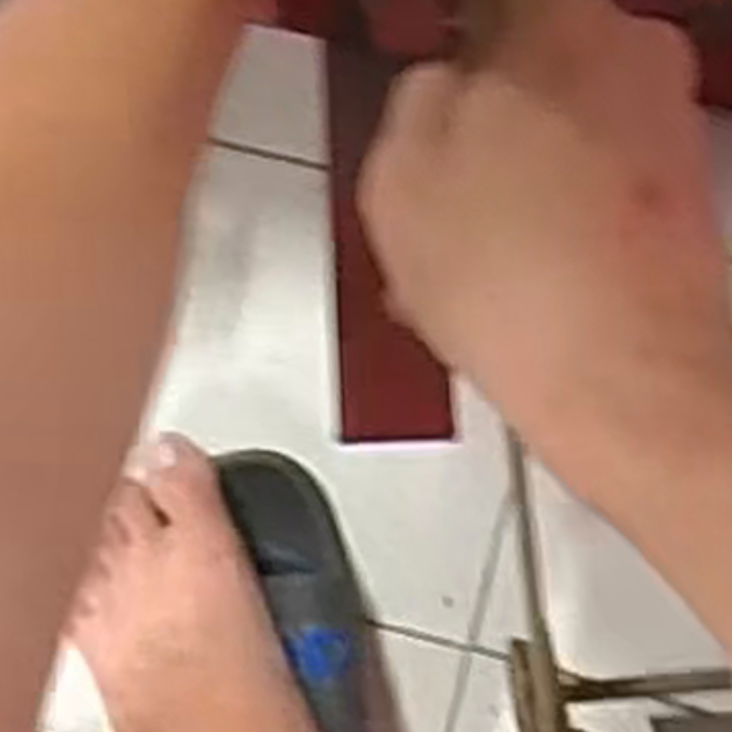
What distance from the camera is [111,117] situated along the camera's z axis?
297mm

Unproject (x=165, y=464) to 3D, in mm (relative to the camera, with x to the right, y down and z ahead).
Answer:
(-91, 45, 699)

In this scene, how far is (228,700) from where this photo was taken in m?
0.656

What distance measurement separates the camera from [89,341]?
278 mm

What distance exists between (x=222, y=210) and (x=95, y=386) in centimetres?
43.1

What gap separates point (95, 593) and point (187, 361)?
0.113m

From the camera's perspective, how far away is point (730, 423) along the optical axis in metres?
0.284

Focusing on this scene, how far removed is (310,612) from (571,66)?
0.403 meters

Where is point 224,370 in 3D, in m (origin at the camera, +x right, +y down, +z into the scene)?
(-0.066, 0.002, 0.715)

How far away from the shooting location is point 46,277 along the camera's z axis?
0.267m

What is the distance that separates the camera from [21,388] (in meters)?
0.256

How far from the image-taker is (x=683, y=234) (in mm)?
326

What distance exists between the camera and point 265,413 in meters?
0.719

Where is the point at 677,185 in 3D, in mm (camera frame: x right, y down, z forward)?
(64, -38, 330)

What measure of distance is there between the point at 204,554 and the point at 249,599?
1.07 inches

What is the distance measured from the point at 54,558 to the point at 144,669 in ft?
1.432

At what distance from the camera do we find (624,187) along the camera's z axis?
1.050ft
